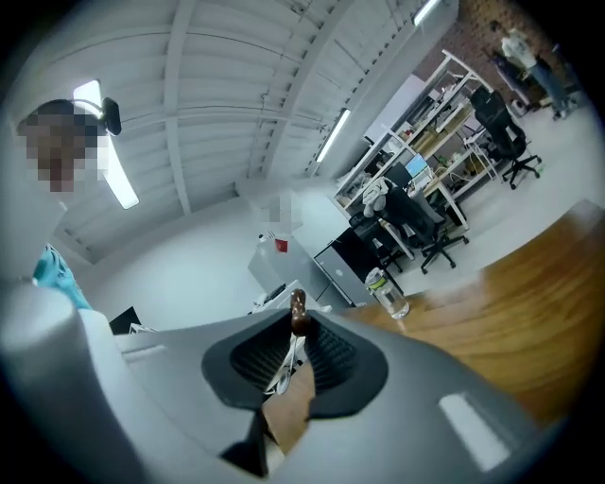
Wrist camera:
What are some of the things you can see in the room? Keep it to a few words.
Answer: Office chairs, desks, a clear container, ceiling lights, a person
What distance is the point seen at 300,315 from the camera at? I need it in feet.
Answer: 0.3 ft.
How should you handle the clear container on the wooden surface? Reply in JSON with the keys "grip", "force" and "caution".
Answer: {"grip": "around the sides of the body", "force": "gentle but firm", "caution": "keep it upright in case there is something inside"}
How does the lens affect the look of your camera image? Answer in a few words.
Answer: Wide fisheye distortion with dark corners
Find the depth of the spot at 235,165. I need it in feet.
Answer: 9.5 ft.
